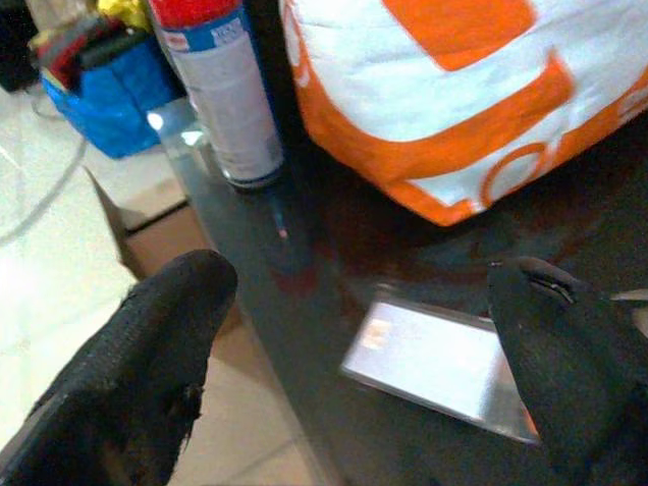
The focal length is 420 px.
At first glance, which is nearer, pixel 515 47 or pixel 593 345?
pixel 593 345

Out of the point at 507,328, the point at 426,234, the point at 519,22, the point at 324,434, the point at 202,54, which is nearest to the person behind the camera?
the point at 507,328

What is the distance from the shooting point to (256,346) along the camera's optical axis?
304 millimetres

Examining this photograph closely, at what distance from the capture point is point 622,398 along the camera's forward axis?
60mm

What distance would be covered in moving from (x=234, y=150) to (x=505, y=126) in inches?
8.55

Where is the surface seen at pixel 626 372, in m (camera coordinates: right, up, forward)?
(0.045, -0.019, 0.060)

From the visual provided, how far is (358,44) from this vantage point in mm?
233

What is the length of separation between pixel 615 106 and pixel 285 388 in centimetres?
30.5

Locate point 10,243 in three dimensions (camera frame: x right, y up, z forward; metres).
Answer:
(-0.868, 0.000, 1.147)

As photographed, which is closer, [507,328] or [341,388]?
[507,328]

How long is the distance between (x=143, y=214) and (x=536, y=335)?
2.815ft

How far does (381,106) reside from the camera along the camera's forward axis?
0.838 ft

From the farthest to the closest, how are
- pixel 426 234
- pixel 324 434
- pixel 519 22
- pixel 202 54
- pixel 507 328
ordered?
1. pixel 426 234
2. pixel 202 54
3. pixel 324 434
4. pixel 519 22
5. pixel 507 328

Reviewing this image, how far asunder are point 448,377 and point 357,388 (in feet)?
0.194

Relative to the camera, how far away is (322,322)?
11.83 inches

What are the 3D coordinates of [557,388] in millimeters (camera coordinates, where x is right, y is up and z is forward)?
(41, -26, 72)

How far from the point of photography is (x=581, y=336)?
6.9 cm

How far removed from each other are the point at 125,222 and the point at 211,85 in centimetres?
60.0

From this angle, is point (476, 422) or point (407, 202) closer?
point (476, 422)

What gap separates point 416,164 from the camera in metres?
0.281

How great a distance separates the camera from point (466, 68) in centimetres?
23.2

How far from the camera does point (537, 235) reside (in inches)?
12.37

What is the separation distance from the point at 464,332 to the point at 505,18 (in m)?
0.180
